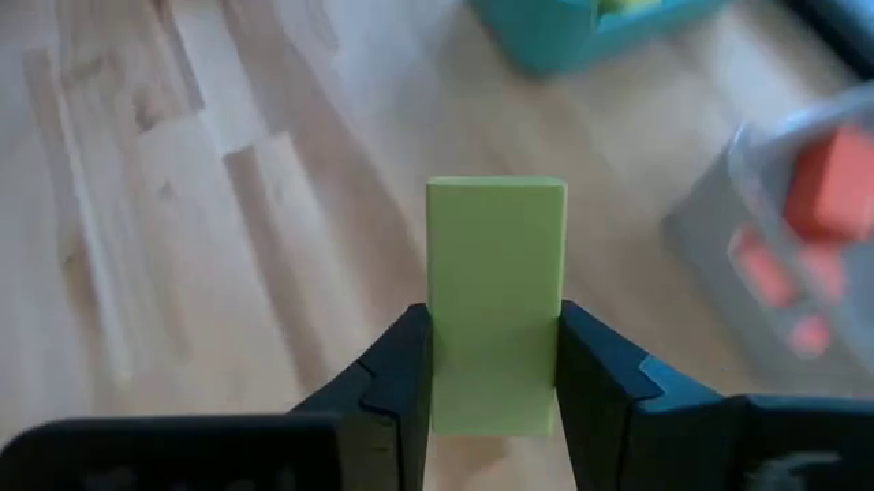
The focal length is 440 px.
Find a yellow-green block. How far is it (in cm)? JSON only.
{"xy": [496, 216], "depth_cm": 9.2}
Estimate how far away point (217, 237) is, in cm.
26.5
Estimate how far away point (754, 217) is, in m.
0.19
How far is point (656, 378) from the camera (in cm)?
6.7
